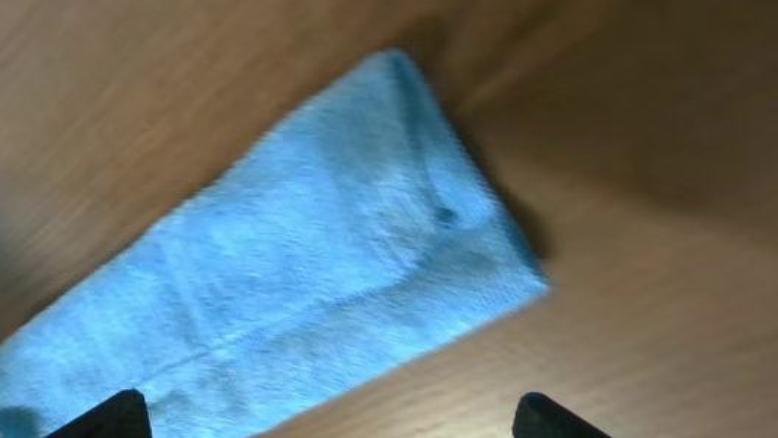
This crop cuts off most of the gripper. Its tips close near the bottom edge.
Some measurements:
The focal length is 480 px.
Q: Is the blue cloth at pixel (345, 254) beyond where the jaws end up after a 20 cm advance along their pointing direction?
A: nope
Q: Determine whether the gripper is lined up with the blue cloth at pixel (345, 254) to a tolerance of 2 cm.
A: yep
